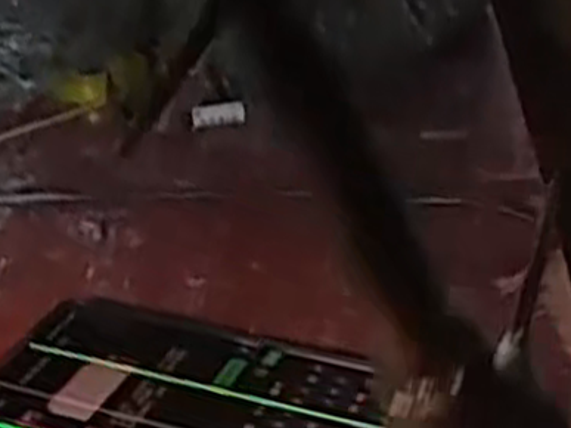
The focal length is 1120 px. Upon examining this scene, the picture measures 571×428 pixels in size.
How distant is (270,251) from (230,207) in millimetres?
48

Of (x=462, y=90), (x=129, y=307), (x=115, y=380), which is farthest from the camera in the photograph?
(x=462, y=90)

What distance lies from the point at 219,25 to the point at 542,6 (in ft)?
0.816

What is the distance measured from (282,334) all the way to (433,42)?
0.256m

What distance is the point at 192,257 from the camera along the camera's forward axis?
1.637ft

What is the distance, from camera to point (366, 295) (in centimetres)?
45.3

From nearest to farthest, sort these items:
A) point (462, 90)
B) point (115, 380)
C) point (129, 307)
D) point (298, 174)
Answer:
1. point (115, 380)
2. point (129, 307)
3. point (298, 174)
4. point (462, 90)

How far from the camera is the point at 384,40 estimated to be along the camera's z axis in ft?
2.047

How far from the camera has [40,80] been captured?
64.9 centimetres

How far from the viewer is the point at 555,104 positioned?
35.29 inches

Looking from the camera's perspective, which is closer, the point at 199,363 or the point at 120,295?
the point at 199,363

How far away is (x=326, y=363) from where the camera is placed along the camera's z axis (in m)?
0.402

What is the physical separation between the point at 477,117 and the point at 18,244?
0.786 feet

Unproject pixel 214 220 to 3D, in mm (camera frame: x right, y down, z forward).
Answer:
(-32, 3, 520)

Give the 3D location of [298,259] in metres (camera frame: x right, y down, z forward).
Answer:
(0.006, 0.019, 0.482)

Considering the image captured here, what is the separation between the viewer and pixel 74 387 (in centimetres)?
40.2

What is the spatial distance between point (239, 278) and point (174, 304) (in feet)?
0.101

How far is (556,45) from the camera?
0.817m

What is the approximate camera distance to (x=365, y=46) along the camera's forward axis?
0.621 metres

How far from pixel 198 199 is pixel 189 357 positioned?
0.435 ft

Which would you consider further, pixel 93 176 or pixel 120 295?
pixel 93 176

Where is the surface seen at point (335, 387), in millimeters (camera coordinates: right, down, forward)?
(18, 60, 390)
